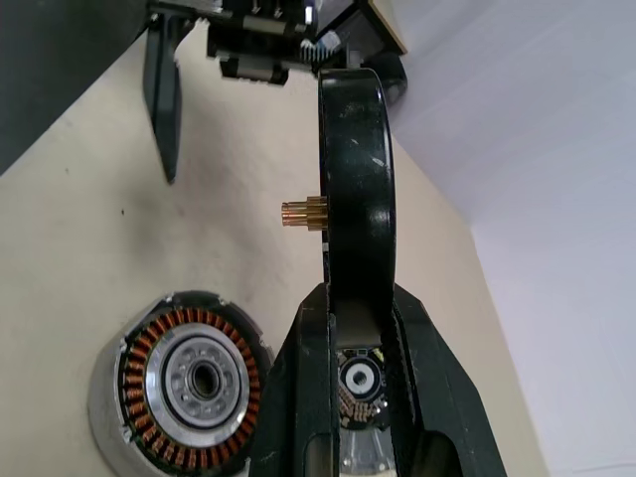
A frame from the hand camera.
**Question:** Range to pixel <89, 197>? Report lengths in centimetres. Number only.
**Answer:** 21.7

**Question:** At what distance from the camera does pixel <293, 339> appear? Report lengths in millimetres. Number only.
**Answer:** 78

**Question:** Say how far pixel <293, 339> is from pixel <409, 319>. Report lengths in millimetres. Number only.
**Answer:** 24

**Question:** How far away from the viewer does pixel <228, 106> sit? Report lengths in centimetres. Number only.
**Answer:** 37.6

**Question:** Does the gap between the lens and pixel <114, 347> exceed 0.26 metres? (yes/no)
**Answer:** no

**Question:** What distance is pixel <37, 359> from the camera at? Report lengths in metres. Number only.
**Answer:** 0.162

